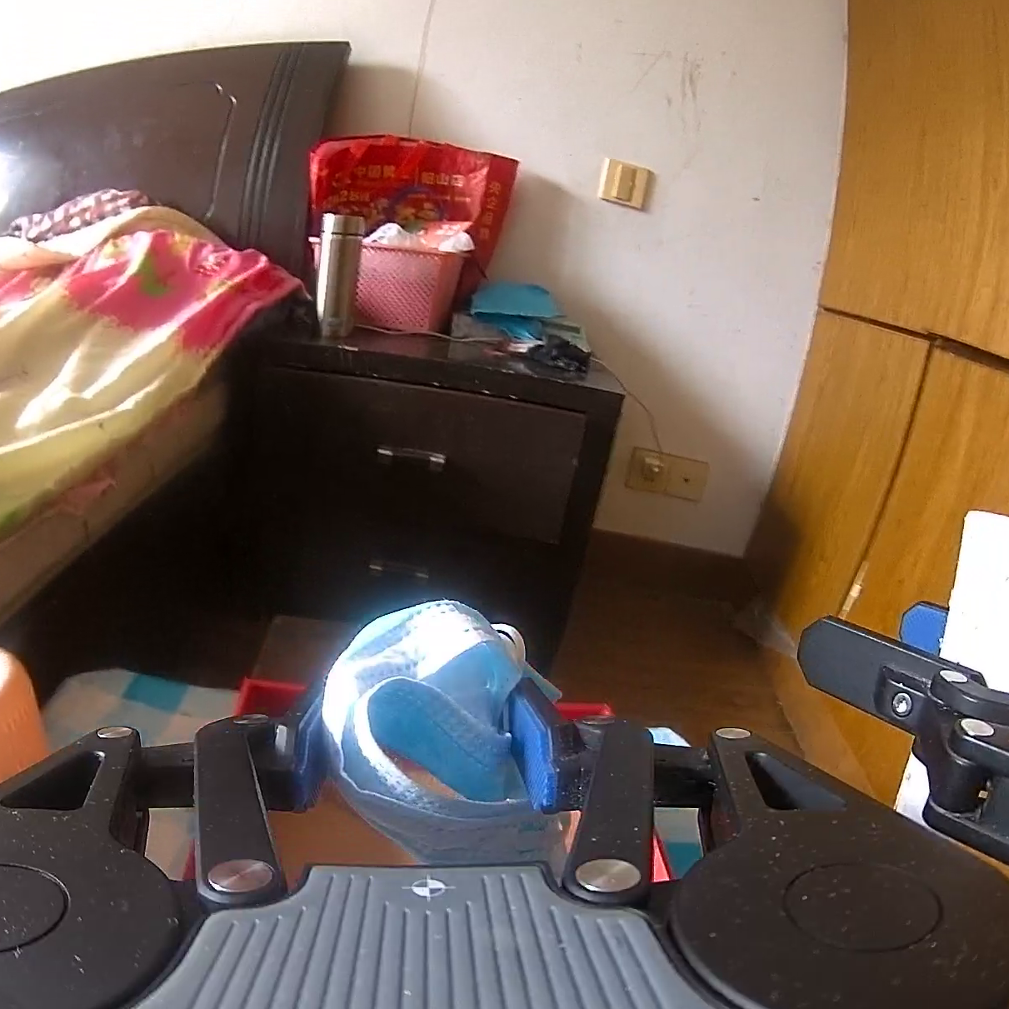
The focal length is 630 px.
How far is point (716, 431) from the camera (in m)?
1.179
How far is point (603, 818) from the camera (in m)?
0.071
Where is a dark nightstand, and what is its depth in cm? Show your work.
Pixel: (417, 469)
Endpoints: (251, 448), (592, 519)
Size in pixels = √((592 − 251)² + (519 − 448)²) = 348 px
Actual size ≈ 50.5 cm
Depth = focal length × actual size ÷ size in pixels = 630 × 50.5 ÷ 348 = 91.4 cm
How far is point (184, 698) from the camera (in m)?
0.509
